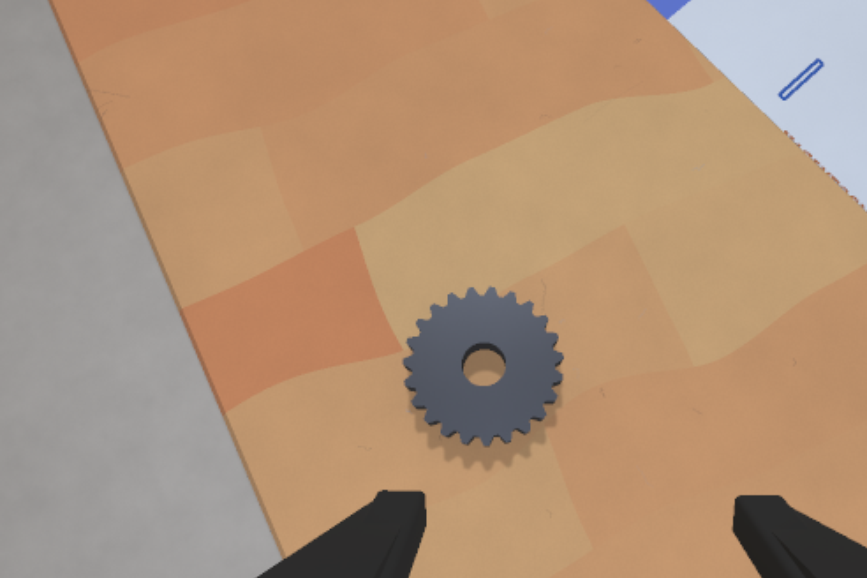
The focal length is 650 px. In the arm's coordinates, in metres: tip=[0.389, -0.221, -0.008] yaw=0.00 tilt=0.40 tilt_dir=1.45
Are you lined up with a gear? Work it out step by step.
Gear: at (473, 335)
Going straight down, the gripper lands at: (549, 496)
Gap right in the image ≈ -0.025 m
Gap up in the image ≈ 0.049 m
Image right, in the arm's axes = (cos(yaw), sin(yaw)) = (cos(0.00), sin(0.00)) = (1.000, 0.000)
Image up, in the arm's axes = (-sin(yaw), cos(yaw)) = (0.000, 1.000)
Move = gap right · image right + gap up · image up = -0.025 · (1.000, 0.000) + 0.049 · (0.000, 1.000) = (-0.025, 0.049) m
Goal = tip + move = (0.389, -0.221) + (-0.025, 0.049) = (0.364, -0.172) m
Distance to move = √((-0.025)² + 0.049²) = 0.055 m
Lined up (within 0.02 m)? 0.055 ≥ 0.02, so no
